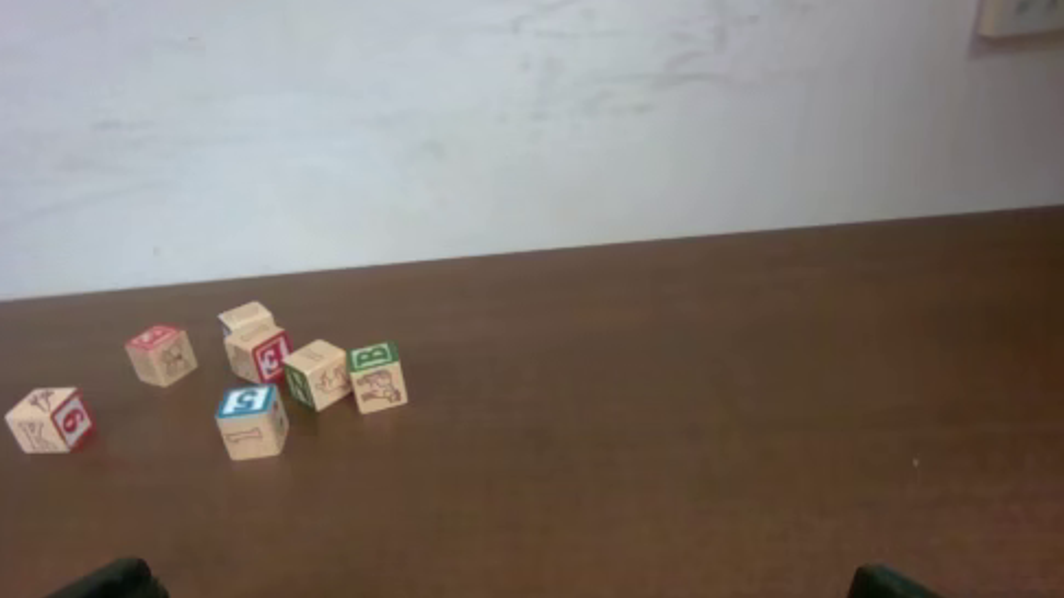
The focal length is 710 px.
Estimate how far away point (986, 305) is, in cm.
46.4
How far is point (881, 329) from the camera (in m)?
0.452
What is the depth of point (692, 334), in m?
0.476
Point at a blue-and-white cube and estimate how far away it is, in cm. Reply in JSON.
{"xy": [252, 423], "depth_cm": 39.8}
